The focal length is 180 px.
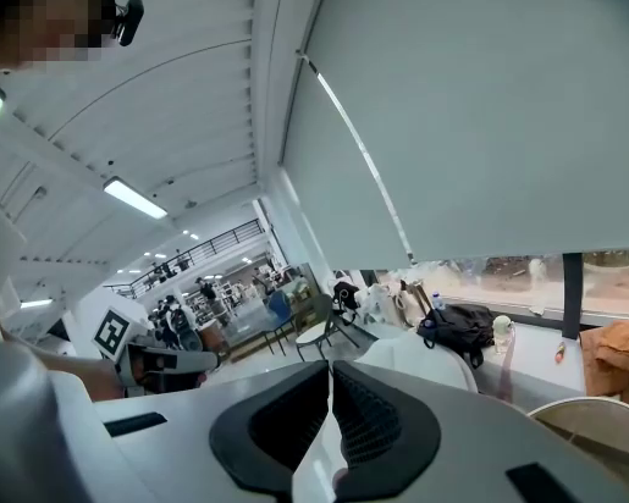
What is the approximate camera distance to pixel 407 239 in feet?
3.449

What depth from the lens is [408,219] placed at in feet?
3.211

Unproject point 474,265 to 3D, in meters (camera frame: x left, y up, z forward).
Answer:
(-1.110, -0.078, 1.012)

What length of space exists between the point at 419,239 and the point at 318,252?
1843 mm

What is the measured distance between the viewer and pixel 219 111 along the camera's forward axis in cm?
168.6

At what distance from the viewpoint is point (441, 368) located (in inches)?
19.95

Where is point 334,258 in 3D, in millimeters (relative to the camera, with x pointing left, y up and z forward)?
(-249, -85, 2339)

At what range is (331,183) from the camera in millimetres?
1650

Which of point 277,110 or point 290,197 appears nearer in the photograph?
point 277,110

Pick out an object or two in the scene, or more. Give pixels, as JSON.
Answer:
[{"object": "table", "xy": [605, 426]}]

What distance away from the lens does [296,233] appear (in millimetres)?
2839

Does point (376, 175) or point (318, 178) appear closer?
point (376, 175)

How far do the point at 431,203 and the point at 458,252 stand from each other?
0.893 ft

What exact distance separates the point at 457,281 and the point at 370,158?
3.545 ft

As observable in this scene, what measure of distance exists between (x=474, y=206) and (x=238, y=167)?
10.317 feet

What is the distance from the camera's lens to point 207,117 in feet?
5.500

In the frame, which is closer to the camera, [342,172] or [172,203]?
[342,172]

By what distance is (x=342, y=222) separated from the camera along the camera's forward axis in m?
1.756
